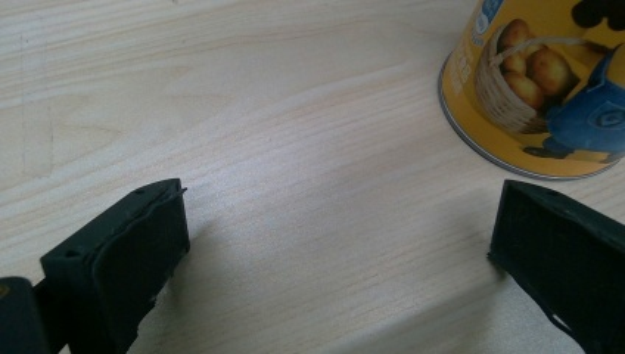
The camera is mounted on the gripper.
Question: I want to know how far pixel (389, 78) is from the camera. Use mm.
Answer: 130mm.

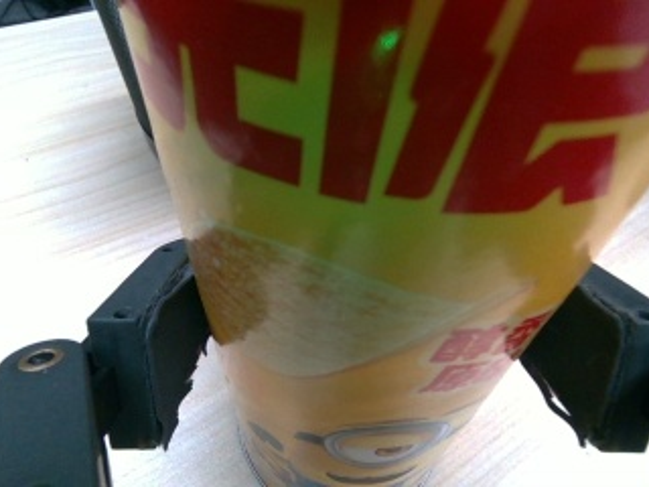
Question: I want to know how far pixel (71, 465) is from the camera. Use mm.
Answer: 46mm.

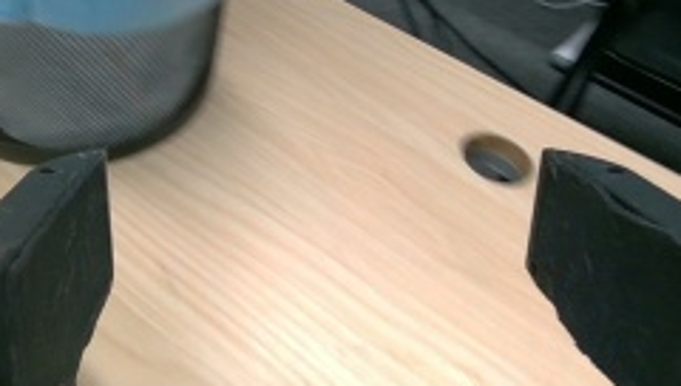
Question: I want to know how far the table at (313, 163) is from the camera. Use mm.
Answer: 392mm.

